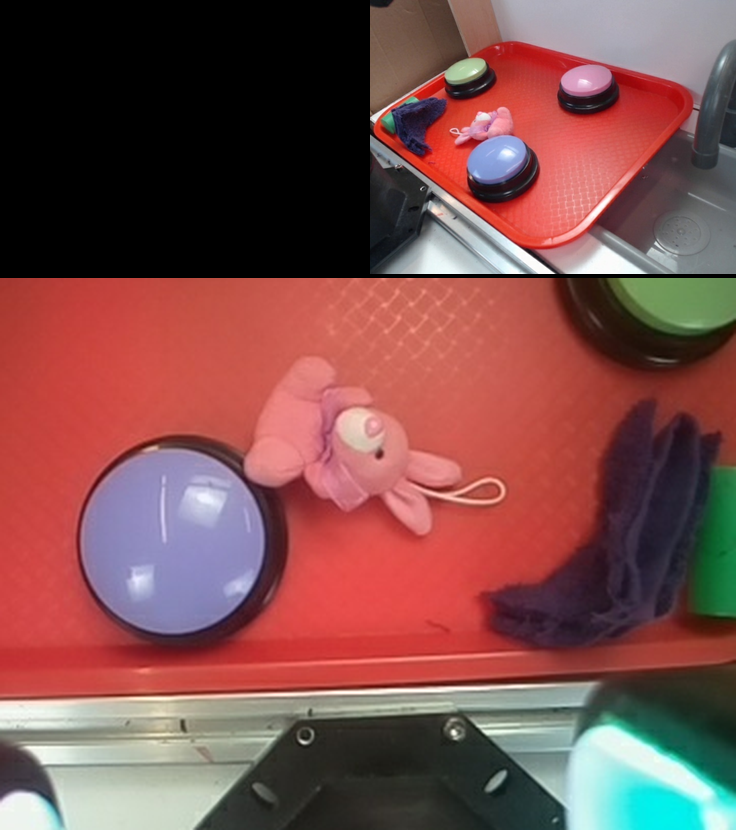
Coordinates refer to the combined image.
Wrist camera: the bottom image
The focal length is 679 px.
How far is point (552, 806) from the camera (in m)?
0.264
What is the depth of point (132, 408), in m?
0.292
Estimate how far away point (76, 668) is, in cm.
27.9
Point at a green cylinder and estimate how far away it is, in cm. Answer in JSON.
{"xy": [729, 541], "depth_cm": 26.6}
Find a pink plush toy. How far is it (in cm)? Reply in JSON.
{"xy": [343, 451], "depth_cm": 25.8}
